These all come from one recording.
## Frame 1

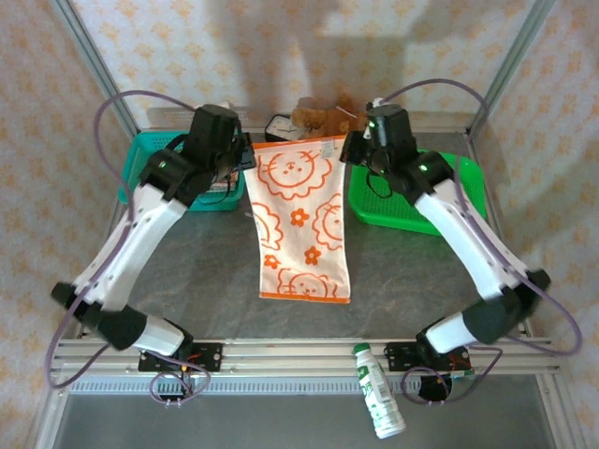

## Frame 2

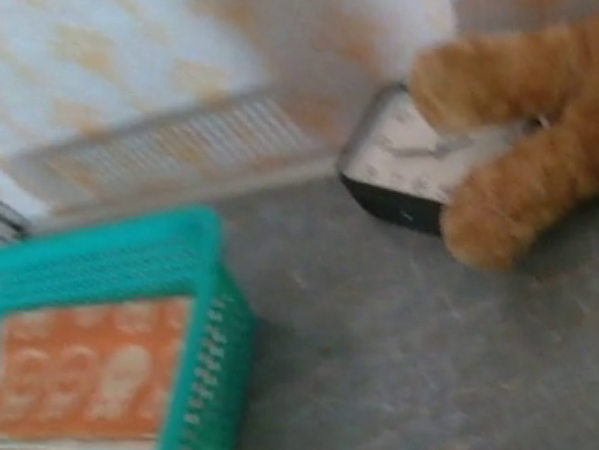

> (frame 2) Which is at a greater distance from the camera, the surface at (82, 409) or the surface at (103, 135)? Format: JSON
{"result": "surface at (103, 135)"}
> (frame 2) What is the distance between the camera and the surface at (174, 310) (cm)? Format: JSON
{"result_cm": 58.7}
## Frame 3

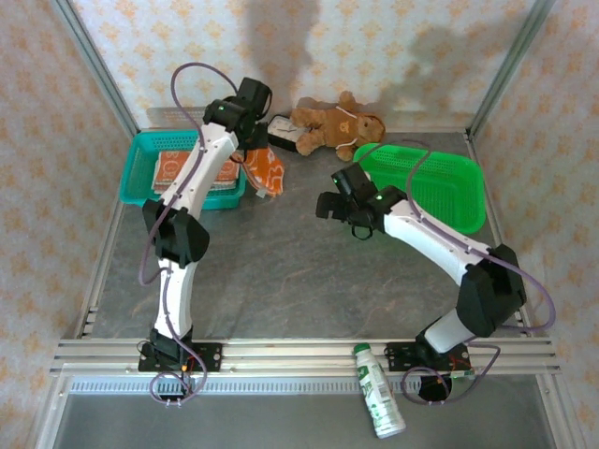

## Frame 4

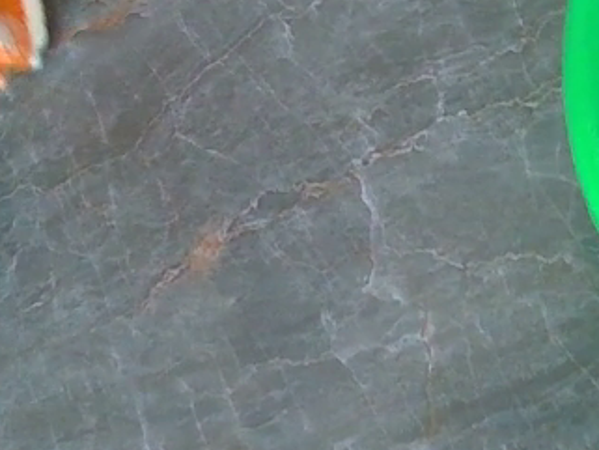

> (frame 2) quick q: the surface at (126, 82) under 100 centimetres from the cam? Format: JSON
{"result": true}
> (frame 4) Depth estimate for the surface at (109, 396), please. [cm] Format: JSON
{"result_cm": 27.1}
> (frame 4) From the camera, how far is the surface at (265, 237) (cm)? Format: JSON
{"result_cm": 25.7}
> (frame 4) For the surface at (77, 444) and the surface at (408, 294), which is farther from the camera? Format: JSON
{"result": "surface at (77, 444)"}
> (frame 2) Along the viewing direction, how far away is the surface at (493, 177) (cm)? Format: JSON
{"result_cm": 43.6}
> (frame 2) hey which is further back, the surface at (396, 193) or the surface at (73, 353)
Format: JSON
{"result": "surface at (73, 353)"}
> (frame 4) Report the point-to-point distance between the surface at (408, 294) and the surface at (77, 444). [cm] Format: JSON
{"result_cm": 13.5}
